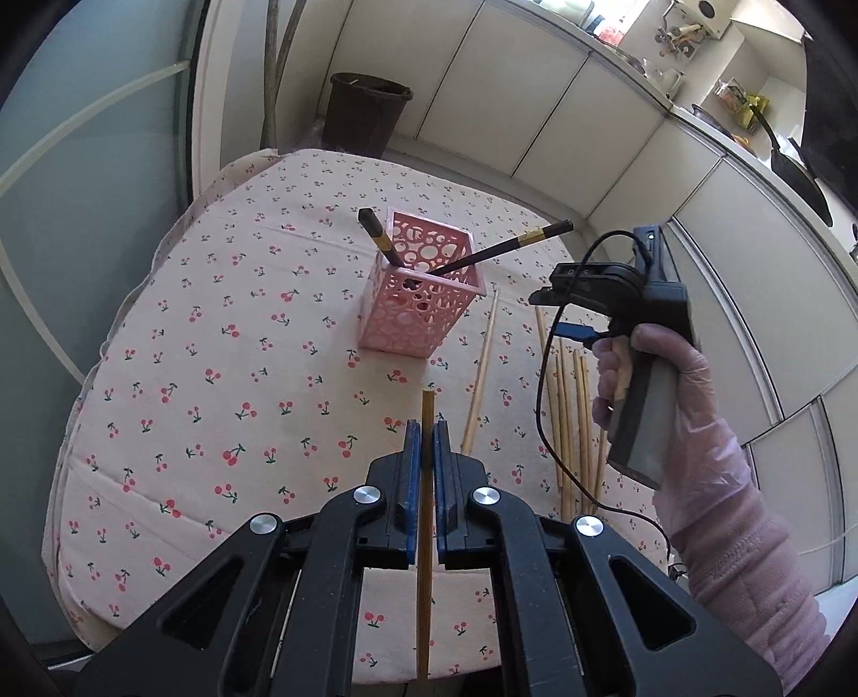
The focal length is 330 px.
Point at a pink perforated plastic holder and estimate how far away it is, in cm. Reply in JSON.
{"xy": [409, 308], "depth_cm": 24.5}
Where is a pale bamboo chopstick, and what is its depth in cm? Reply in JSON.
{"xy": [481, 371], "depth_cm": 31.8}
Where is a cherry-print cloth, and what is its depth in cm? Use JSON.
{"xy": [234, 398], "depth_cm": 21.8}
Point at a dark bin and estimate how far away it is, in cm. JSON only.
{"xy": [364, 107], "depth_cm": 72.0}
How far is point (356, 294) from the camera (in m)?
0.318
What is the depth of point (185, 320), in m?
0.231
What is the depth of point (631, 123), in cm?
85.5
